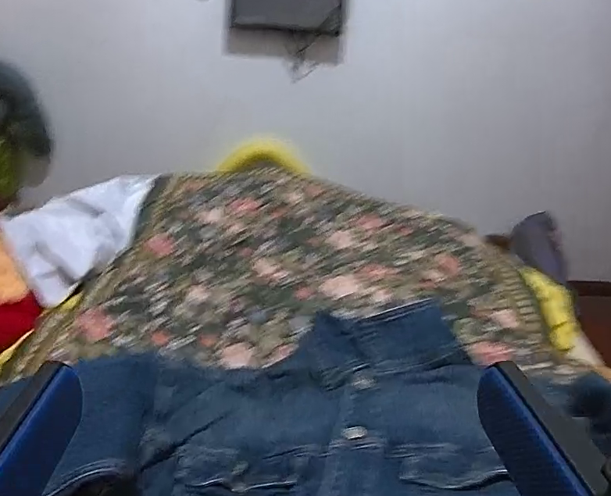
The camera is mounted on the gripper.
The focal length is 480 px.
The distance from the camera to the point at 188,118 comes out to 1649 millimeters.
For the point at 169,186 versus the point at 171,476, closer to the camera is the point at 171,476.
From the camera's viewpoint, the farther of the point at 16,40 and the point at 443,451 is the point at 16,40.
